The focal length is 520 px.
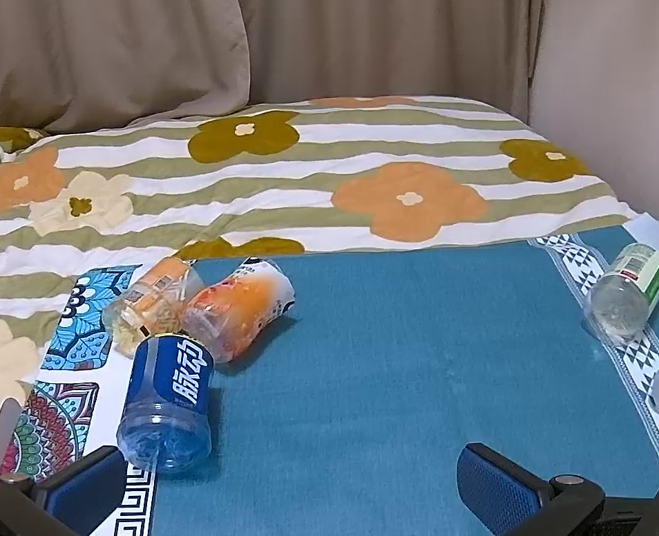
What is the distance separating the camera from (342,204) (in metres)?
0.954

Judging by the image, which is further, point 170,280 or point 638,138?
point 638,138

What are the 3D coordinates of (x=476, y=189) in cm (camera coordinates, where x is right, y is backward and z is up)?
(29.3, -99.6, 16.1)

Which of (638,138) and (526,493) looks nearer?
(526,493)

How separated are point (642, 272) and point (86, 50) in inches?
56.31

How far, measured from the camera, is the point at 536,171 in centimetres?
104.5

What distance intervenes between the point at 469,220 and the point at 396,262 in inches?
17.14

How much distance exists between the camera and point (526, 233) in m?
0.863

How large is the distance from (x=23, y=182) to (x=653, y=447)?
1.316 metres

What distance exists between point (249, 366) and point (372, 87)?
1.289 meters

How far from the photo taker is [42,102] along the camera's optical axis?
4.501 feet

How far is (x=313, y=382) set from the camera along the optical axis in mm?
397

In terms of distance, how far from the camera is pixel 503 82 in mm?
1497

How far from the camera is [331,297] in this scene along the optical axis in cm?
47.6

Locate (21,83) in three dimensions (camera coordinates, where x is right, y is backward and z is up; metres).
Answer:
(-0.913, -1.293, 0.593)

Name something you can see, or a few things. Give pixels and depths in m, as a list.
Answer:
- blue cup [168,399]: 0.308 m

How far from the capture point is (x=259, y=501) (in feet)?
1.029

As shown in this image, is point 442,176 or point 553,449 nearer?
point 553,449
